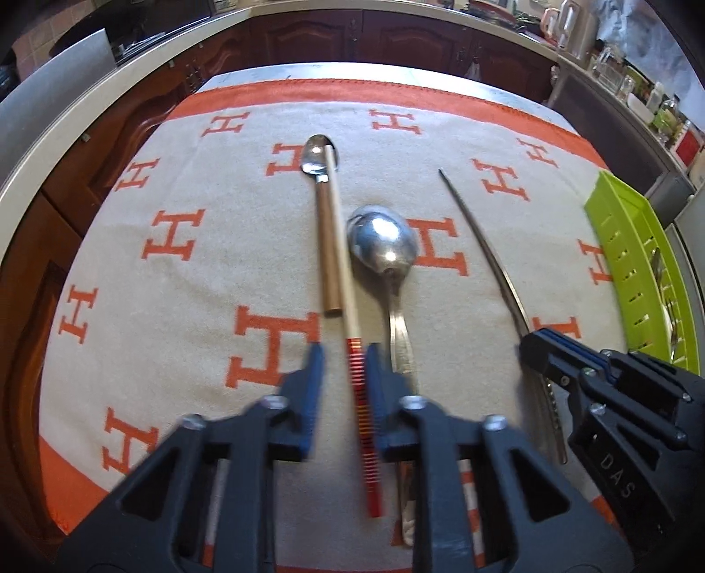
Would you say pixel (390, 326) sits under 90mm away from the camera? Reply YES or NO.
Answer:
NO
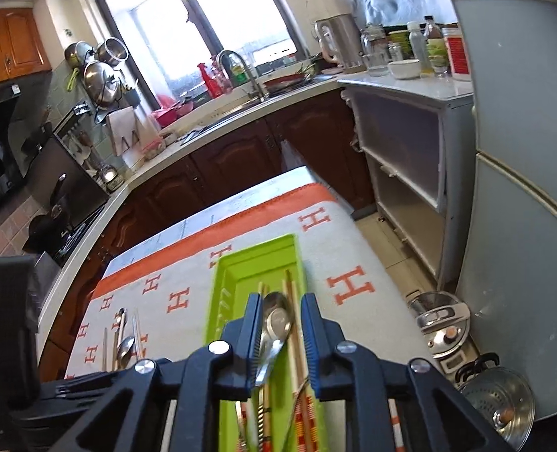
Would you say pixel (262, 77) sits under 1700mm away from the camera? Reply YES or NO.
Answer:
YES
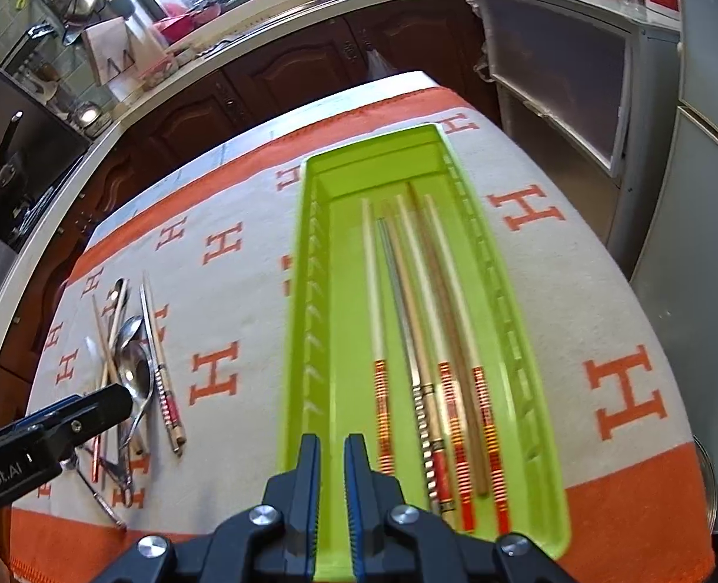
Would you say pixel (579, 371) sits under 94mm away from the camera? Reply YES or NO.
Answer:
NO
